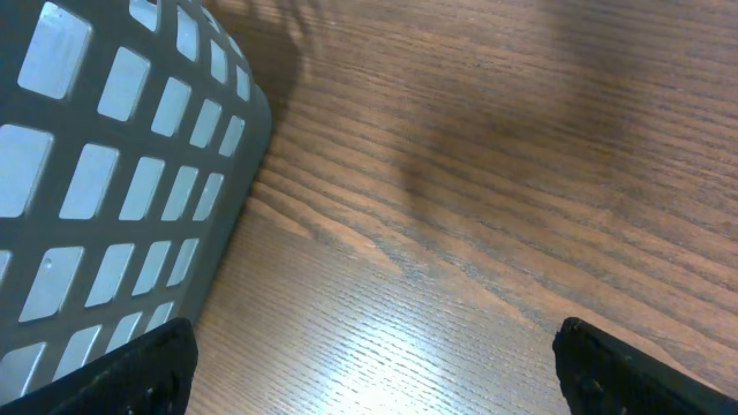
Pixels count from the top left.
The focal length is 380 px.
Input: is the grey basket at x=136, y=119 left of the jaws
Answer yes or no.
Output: Yes
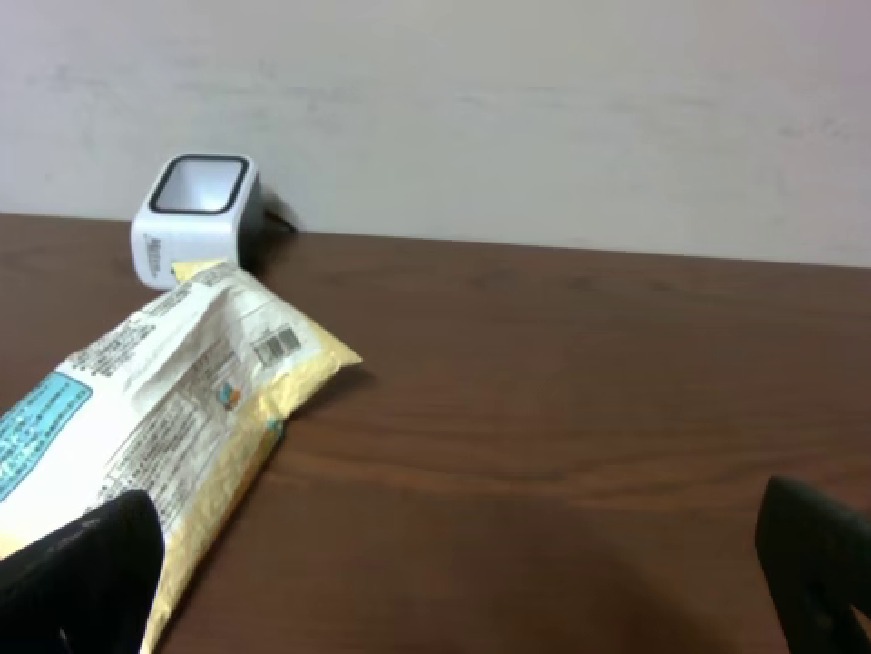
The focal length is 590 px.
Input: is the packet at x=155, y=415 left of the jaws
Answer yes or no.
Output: Yes
